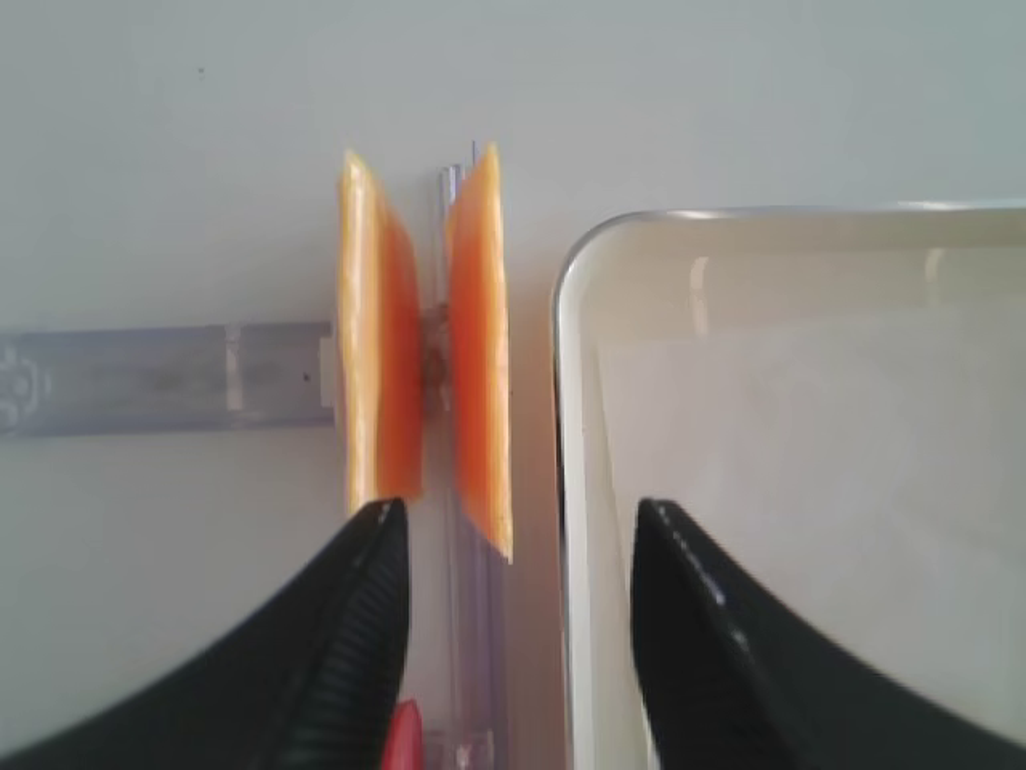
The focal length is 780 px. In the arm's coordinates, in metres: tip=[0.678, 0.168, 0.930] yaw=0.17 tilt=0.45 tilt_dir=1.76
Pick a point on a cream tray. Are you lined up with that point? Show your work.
Cream tray: pixel (577, 483)
Where the gripper would land: (519, 492)
Error right in the image ≈ 0.019 m
Error up in the image ≈ -0.006 m
Image right, in the arm's axes = (cos(yaw), sin(yaw)) = (cos(0.17), sin(0.17)) = (0.986, 0.169)
Image up, in the arm's axes = (-sin(yaw), cos(yaw)) = (-0.169, 0.986)
Move = error right × image right + error up × image up = 0.019 × (0.986, 0.169) + (-0.006) × (-0.169, 0.986) = (0.020, -0.003) m
Target = tip + move = (0.678, 0.168) + (0.020, -0.003) = (0.698, 0.165) m
Distance to move = √(0.020² + (-0.003)²) = 0.02022 m
Lined up (within 0.02 m)? 0.02022 ≥ 0.02, so no
